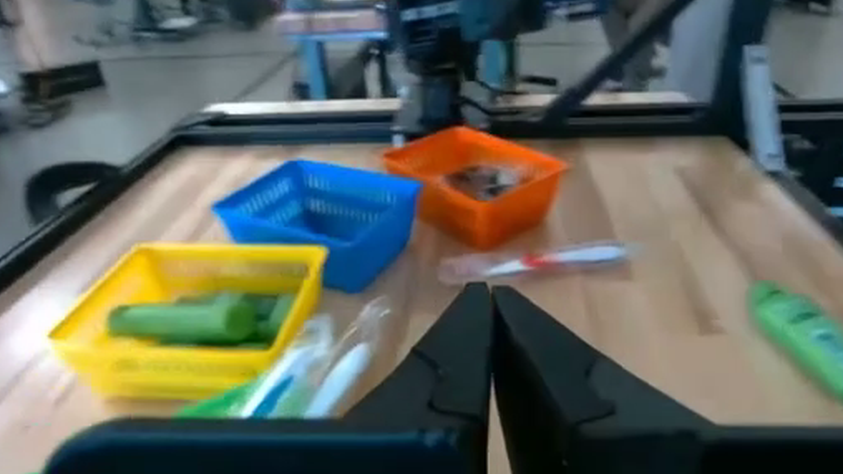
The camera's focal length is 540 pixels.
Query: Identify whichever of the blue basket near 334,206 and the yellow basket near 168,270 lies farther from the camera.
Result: The blue basket is the more distant one.
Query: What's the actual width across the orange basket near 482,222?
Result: I'd estimate 6.3 inches.
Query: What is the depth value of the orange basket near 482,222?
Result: The camera is 17.5 inches from the orange basket near 482,222.
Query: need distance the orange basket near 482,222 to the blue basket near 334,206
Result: Estimated: 6.0 inches.
